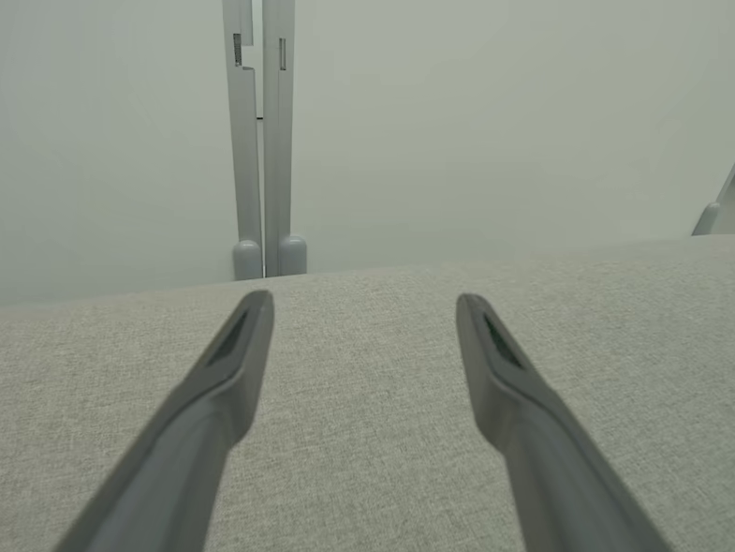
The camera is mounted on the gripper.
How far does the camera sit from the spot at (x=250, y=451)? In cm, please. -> approximately 20.2 centimeters
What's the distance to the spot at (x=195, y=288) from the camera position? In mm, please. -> approximately 342 millimeters
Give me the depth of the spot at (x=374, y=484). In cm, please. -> approximately 19.4 centimeters
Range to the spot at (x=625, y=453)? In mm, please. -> approximately 222 millimeters
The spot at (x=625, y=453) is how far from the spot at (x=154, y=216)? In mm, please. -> approximately 569 millimeters
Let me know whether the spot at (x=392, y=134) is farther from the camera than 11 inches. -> yes
